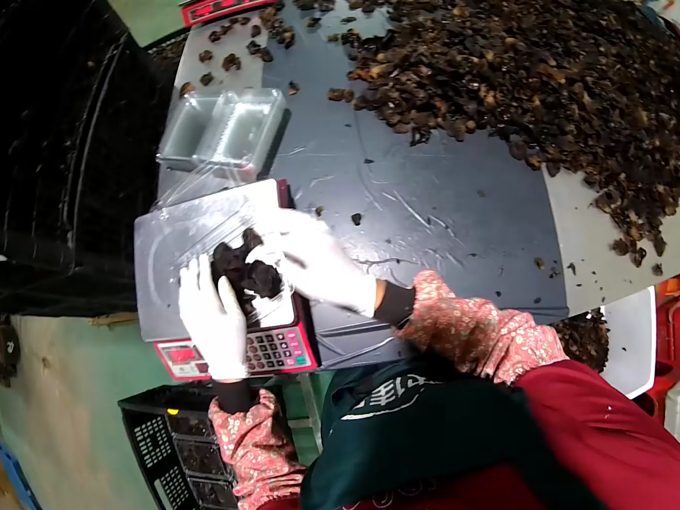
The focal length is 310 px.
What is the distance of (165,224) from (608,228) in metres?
0.89

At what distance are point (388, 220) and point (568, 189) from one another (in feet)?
1.31

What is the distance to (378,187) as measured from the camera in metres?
0.54

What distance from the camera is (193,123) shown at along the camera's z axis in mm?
555

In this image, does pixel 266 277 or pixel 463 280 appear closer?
pixel 266 277

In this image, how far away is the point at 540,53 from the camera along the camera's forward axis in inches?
17.35

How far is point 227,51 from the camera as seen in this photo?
61.8cm

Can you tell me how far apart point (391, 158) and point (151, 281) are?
1.585ft

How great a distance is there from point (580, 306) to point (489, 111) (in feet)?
1.44

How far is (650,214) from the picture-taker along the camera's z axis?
448 mm

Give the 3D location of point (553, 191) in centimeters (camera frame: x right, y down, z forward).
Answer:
(43.0, -13.2, 50.7)

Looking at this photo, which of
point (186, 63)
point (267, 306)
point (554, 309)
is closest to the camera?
point (267, 306)

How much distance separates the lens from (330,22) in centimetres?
61.1

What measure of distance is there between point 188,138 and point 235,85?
168 mm

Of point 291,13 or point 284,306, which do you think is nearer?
point 284,306

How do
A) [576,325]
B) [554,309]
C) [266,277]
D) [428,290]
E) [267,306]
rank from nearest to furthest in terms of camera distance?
[428,290] → [266,277] → [267,306] → [554,309] → [576,325]

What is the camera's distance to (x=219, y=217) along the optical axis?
0.44 meters

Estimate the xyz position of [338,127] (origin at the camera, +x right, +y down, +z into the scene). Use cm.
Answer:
(-0.8, -24.9, 56.5)

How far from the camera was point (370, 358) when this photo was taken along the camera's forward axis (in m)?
0.51

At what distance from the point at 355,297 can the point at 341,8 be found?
2.432 ft

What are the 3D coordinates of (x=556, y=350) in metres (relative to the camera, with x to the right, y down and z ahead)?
(0.244, 0.112, 0.274)

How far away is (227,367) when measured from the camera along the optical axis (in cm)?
34.7

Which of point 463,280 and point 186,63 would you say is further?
point 186,63
